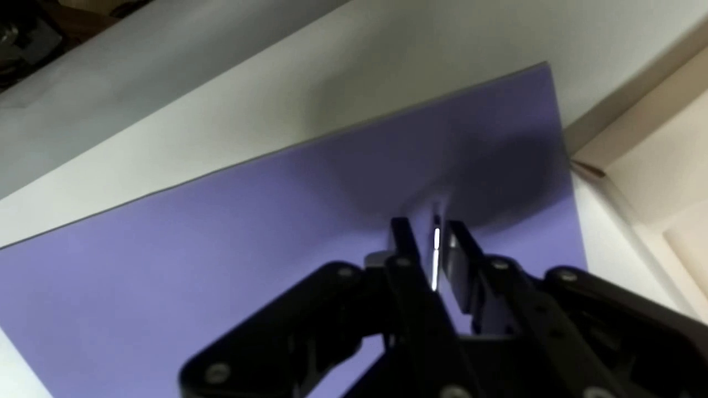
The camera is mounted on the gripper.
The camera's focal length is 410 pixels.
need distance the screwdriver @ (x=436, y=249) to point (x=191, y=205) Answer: ~0.108 m.
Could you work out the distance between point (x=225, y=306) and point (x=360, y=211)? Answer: ~0.076 m.
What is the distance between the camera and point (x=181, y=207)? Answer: ~0.171 m.
